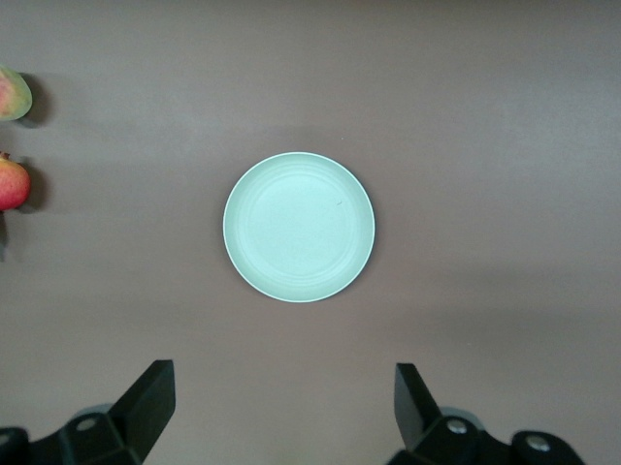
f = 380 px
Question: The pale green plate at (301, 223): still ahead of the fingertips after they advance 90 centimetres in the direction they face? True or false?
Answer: False.

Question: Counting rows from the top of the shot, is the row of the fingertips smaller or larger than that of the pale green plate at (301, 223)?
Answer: Larger.

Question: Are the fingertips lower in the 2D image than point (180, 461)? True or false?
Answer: False.

